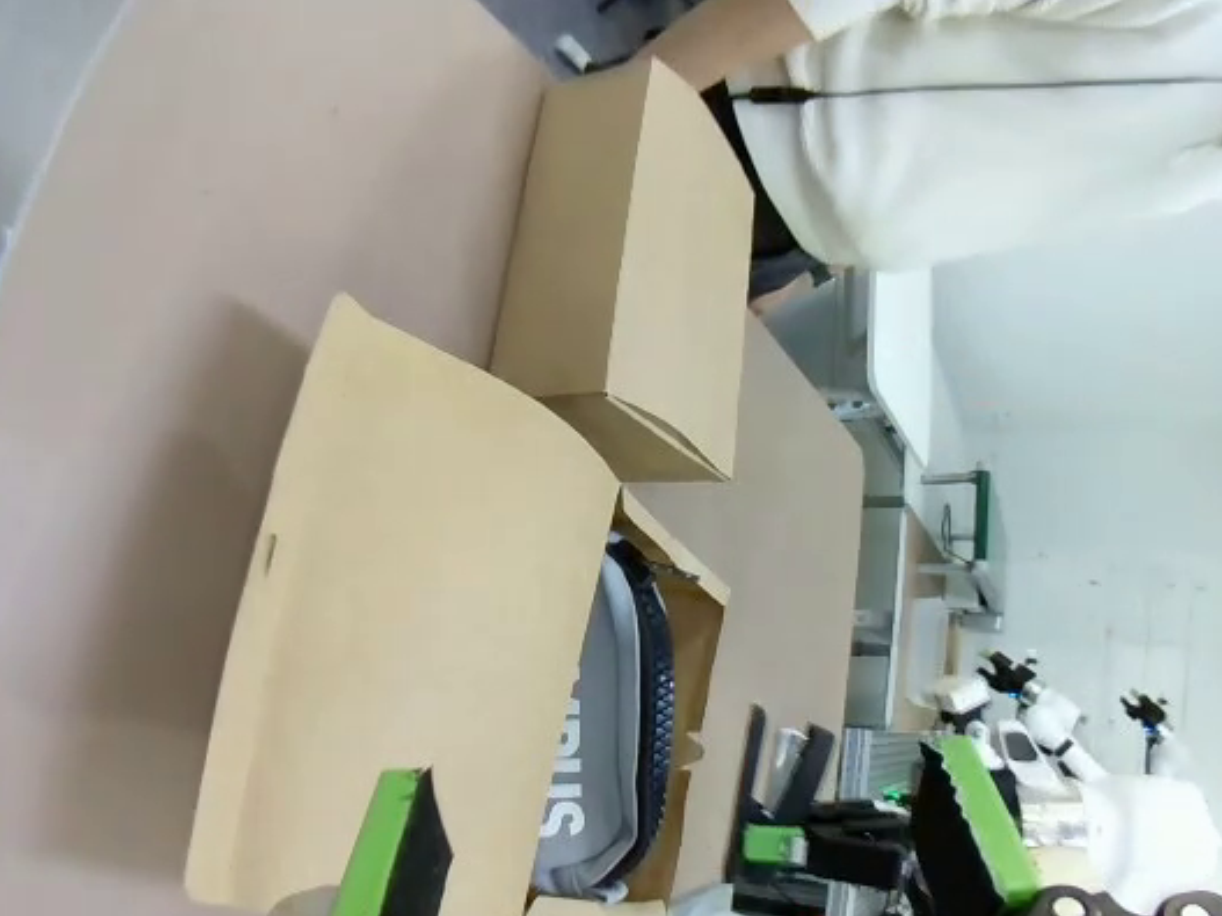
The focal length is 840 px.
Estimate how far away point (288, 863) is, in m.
0.27
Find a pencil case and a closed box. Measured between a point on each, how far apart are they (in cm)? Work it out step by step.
Pencil case: pixel (613, 733), depth ≈ 48.5 cm
Closed box: pixel (638, 249), depth ≈ 46.3 cm
Difference in the image plane ≈ 28.1 cm
Depth difference = 48.5 - 46.3 = 2.2 cm
Distance = √(difference in the image plane² + depth difference²) = √(28.1² + 2.2²) = 28.2 cm
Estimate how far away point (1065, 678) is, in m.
3.16
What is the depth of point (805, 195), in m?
0.83
